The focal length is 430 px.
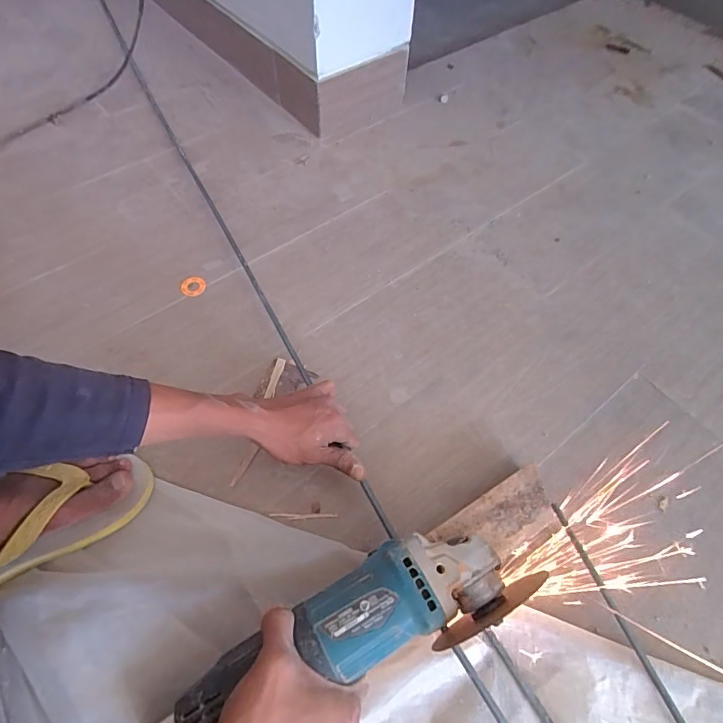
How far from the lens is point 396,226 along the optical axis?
2.140 feet

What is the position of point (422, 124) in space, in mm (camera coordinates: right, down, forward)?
(113, -436, 795)

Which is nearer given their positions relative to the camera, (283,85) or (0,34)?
(283,85)

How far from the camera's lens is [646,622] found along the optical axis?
397mm

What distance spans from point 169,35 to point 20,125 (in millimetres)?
383

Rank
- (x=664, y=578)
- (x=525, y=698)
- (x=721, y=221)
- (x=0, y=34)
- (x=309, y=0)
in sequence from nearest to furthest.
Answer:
(x=525, y=698) < (x=664, y=578) < (x=309, y=0) < (x=721, y=221) < (x=0, y=34)

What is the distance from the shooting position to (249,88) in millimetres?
819

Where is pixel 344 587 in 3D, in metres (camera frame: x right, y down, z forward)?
(-0.013, 0.168, 0.320)

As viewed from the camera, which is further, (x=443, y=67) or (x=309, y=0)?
(x=443, y=67)

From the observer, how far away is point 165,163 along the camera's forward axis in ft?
2.25

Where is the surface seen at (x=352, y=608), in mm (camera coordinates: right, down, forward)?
(-6, 174, 304)

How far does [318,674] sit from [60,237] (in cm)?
64.5

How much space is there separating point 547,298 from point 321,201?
36.8cm

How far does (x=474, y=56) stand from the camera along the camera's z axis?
36.69 inches

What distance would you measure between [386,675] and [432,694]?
0.04m

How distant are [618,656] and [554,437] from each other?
8.15 inches

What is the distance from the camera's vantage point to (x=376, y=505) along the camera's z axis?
42.2 centimetres

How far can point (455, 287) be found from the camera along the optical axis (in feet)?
1.99

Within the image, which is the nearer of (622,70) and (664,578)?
(664,578)

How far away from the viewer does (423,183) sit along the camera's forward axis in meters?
0.71

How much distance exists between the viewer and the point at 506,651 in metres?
0.38

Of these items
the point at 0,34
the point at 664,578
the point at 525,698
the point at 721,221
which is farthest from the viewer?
the point at 0,34

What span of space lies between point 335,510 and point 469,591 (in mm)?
161
